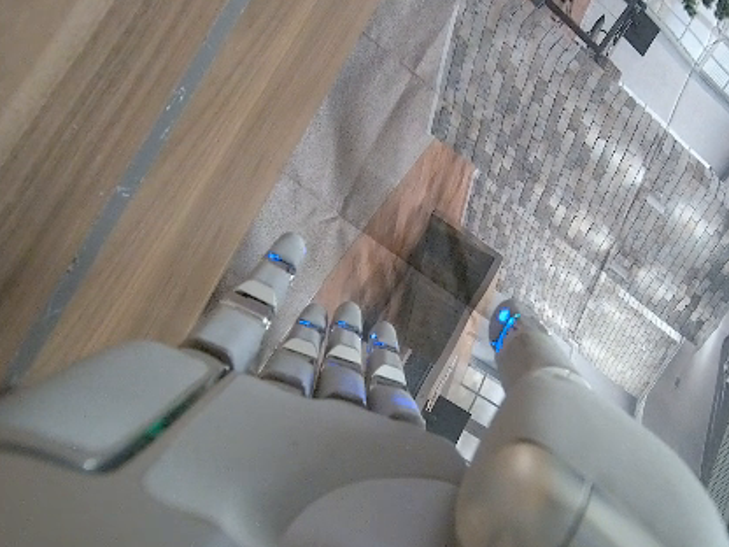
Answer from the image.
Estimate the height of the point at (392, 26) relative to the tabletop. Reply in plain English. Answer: It's 0.023 metres up.
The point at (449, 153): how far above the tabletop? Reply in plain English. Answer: It's 0.176 metres up.
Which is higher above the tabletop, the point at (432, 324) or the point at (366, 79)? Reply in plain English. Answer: It's the point at (432, 324).
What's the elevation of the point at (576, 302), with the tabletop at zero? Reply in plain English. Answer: Its height is 0.462 metres.
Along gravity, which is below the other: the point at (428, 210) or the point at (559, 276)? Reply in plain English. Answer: It's the point at (428, 210).
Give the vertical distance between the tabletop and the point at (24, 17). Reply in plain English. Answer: It's 0.000 metres up.
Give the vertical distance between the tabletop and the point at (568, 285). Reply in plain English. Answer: It's 0.435 metres up.
